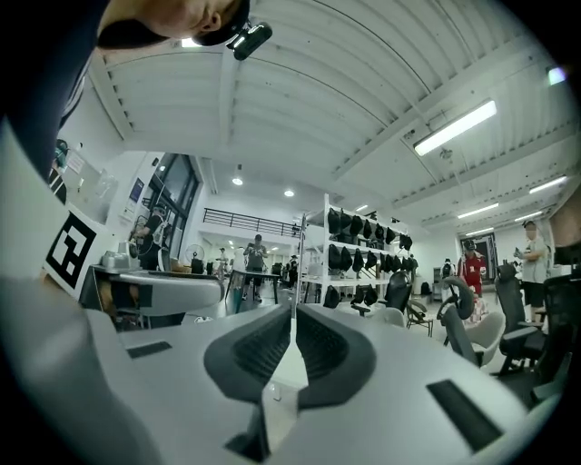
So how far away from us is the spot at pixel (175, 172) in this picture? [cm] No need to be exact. 377
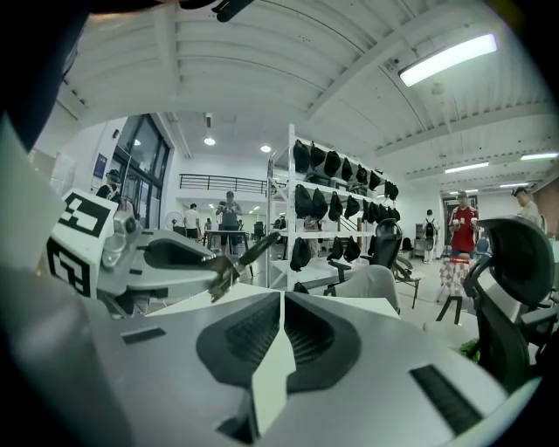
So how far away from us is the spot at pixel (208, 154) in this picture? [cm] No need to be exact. 598
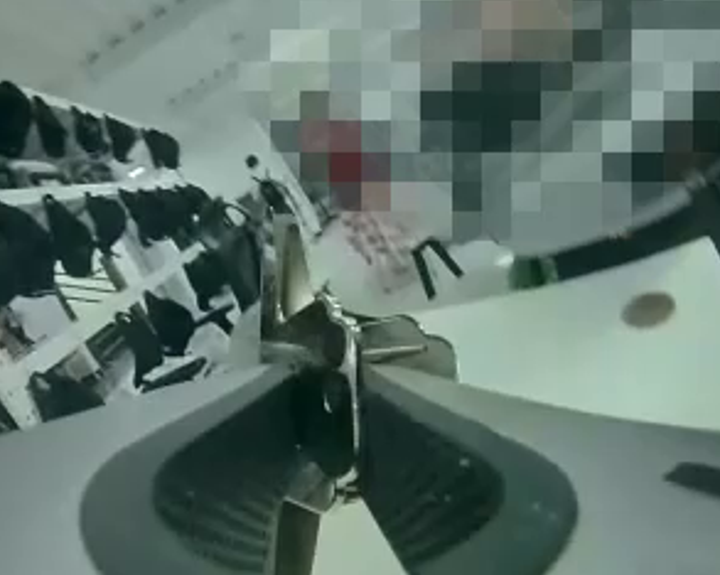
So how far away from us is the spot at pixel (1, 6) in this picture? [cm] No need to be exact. 113
